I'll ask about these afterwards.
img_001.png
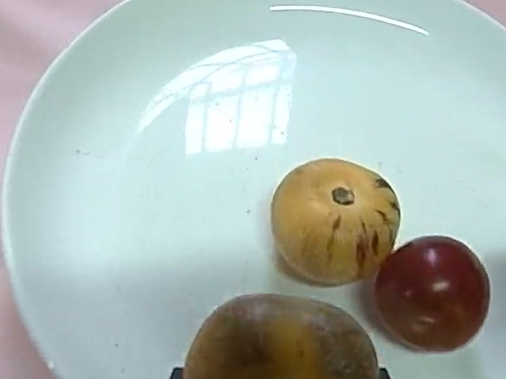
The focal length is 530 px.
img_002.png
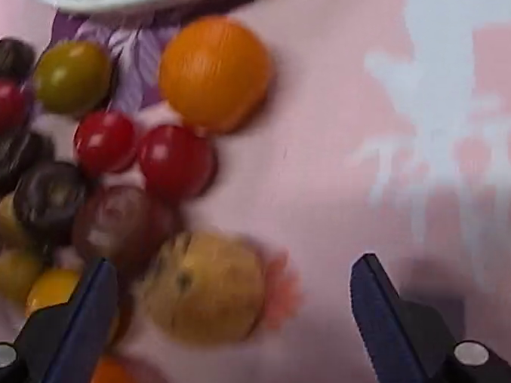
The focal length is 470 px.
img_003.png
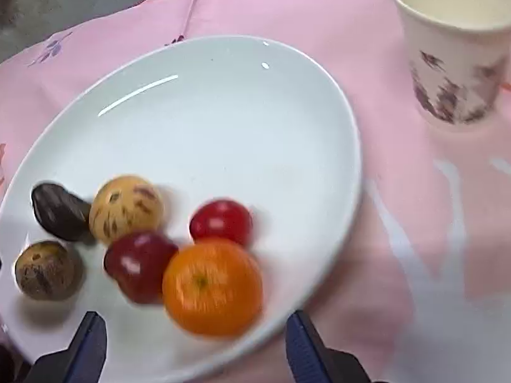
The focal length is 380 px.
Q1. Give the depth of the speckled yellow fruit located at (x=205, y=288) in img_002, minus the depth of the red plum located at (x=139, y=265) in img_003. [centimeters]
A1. -4.2

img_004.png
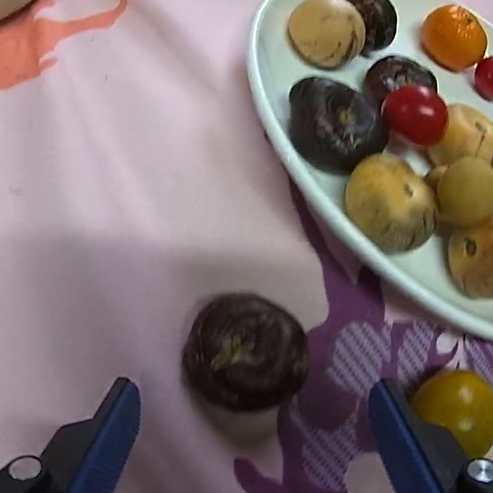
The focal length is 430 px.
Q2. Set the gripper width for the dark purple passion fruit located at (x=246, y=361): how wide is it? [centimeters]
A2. 4.2

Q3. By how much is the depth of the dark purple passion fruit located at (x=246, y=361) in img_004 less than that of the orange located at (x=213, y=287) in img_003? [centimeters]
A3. 2.2

